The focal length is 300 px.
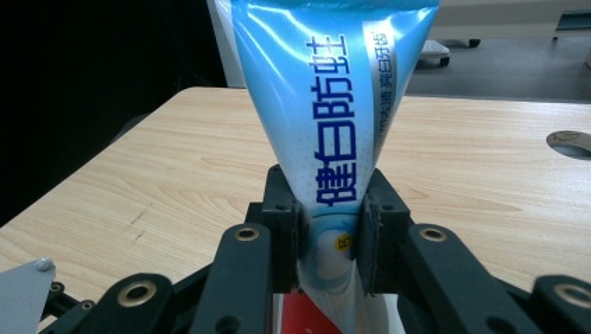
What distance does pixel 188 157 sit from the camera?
37.7 cm

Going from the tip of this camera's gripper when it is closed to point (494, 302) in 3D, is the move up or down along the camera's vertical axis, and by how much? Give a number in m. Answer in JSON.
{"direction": "down", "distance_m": 0.016}

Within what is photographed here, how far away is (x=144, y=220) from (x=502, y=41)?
2316 millimetres

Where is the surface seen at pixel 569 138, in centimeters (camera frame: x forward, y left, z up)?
(31.9, -29.1, 3.0)

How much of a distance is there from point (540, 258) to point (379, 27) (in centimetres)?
23.3

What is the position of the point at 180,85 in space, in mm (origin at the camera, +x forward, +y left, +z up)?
(1445, 547, 389)

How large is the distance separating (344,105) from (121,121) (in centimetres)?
159.9

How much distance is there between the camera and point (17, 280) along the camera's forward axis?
0.122 m

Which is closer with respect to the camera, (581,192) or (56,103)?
(581,192)

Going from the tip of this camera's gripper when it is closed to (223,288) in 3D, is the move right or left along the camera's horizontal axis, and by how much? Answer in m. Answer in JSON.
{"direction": "left", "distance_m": 0.021}

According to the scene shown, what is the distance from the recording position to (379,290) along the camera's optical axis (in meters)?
0.080

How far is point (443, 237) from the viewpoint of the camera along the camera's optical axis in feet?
0.229

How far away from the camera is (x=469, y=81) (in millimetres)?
1569

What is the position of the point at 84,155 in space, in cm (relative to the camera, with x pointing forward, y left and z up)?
(129.9, 91.0, 5.0)

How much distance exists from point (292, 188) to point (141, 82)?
160.9cm

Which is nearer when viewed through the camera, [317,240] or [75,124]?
[317,240]

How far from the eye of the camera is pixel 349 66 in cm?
7.3

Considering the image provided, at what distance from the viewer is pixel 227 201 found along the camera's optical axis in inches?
12.09

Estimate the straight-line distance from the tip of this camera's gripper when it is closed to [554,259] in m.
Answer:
0.211

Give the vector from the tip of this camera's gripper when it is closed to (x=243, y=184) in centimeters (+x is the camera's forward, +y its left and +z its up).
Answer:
(21.1, 6.4, -1.2)

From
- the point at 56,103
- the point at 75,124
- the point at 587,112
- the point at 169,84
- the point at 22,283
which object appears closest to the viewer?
the point at 22,283

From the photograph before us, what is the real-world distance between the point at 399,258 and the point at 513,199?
245mm

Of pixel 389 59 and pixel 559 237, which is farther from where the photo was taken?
pixel 559 237

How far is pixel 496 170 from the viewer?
28.8 centimetres

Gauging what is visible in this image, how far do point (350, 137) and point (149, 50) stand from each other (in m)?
1.617

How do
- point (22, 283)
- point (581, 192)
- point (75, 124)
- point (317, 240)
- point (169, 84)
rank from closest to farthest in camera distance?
point (317, 240) < point (22, 283) < point (581, 192) < point (75, 124) < point (169, 84)

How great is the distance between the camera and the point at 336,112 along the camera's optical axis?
2.93 inches
